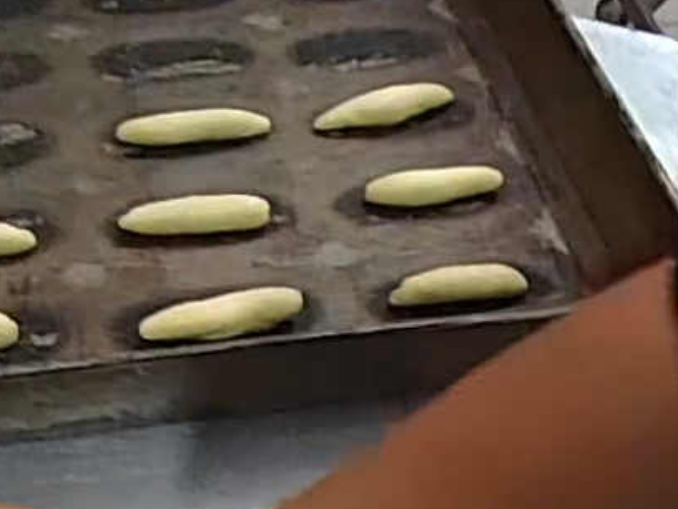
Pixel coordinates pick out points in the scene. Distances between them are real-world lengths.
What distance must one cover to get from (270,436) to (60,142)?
0.200m

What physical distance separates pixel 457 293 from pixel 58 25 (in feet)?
0.924

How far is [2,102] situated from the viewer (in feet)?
1.784

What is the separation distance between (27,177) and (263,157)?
0.389ft

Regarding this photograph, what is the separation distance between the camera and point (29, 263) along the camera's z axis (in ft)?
1.577

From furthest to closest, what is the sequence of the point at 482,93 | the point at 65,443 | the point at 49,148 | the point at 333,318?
the point at 482,93
the point at 49,148
the point at 333,318
the point at 65,443

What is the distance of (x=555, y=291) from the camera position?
0.501 metres

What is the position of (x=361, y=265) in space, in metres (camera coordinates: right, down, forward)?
(0.011, 0.005, 0.505)

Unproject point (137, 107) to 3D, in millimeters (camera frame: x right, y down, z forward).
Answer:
(-106, -78, 553)

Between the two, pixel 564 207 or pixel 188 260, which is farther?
pixel 564 207

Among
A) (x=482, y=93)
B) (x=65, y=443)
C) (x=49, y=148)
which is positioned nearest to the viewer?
(x=65, y=443)

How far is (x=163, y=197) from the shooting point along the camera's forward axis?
1.655ft

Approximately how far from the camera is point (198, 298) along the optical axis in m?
0.467

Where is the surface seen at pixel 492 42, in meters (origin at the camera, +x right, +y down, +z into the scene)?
(0.091, -0.126, 0.634)

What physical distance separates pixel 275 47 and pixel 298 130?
2.96 inches

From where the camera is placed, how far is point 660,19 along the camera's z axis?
6.659 feet

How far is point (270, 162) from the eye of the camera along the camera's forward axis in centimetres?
54.0

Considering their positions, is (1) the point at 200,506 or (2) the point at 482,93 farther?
(2) the point at 482,93

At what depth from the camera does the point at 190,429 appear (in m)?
0.431

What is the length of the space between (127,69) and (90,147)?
6.2cm

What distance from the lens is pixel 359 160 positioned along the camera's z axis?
54.7cm

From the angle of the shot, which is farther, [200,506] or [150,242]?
[150,242]

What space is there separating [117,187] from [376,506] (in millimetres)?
255
